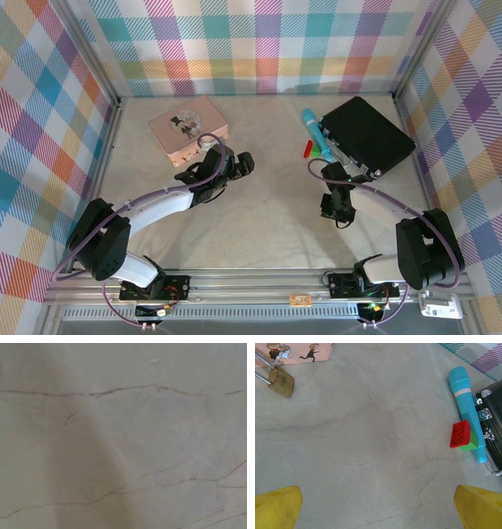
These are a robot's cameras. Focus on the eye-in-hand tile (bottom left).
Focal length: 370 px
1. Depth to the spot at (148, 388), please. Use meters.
0.089
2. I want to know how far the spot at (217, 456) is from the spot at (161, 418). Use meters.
0.016
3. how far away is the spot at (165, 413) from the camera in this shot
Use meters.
0.089
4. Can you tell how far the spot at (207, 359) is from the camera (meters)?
0.085
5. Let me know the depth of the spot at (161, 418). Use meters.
0.089
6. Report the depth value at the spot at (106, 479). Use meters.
0.095
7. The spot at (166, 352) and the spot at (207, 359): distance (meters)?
0.009
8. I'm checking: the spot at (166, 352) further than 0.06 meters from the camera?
Yes.
